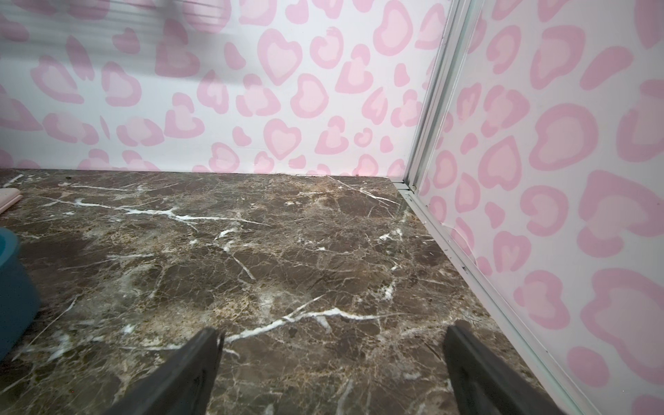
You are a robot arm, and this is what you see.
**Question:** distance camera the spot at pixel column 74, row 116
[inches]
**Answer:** About 15.3 inches.

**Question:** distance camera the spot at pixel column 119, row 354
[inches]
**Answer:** About 7.2 inches.

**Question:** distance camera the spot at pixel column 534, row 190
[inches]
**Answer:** About 11.9 inches.

